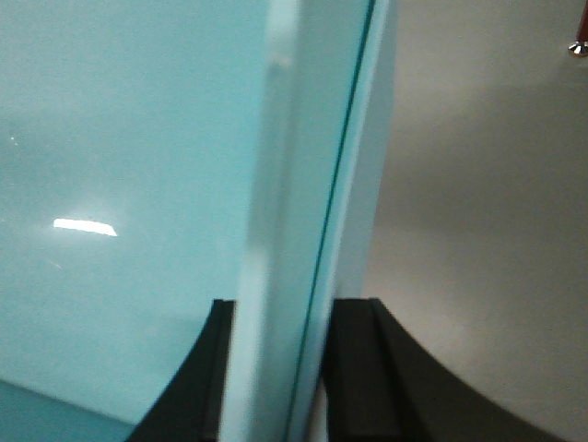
(1) Could you estimate how far the spot at pixel column 100, row 400 is from the camera (centimeters)?
Solution: Estimated at 20.6 cm.
(2) Check which of the spot at pixel column 326, row 361 and the spot at pixel column 237, row 377 is farther from the camera.
Solution: The spot at pixel column 326, row 361 is deeper.
(3) Taking depth into account, what's the distance between the carried bin at column 303, row 137 and the spot at pixel column 348, row 22 (centimeters)?
Solution: Around 3.5 cm, point to point.
(4) Find the distance between the carried bin at column 303, row 137 and the camera. (in centimeters)
Solution: I'd say 8.0 cm.
